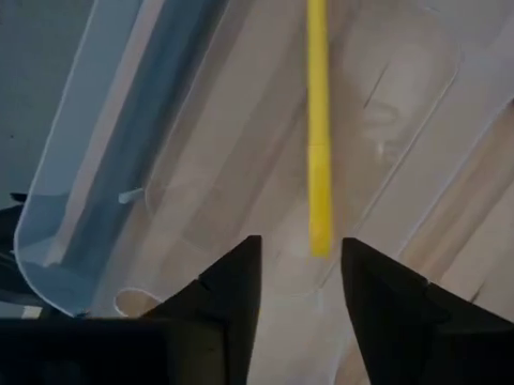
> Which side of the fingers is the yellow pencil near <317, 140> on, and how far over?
right: 1.1 centimetres
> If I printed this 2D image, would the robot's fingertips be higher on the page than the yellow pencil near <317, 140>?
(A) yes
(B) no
B
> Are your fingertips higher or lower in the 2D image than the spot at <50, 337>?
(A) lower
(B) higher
B
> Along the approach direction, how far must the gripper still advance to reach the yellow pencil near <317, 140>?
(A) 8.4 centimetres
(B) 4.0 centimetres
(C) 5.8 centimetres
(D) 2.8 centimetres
A
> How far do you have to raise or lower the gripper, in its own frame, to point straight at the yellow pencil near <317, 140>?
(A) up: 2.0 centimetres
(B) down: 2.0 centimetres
A
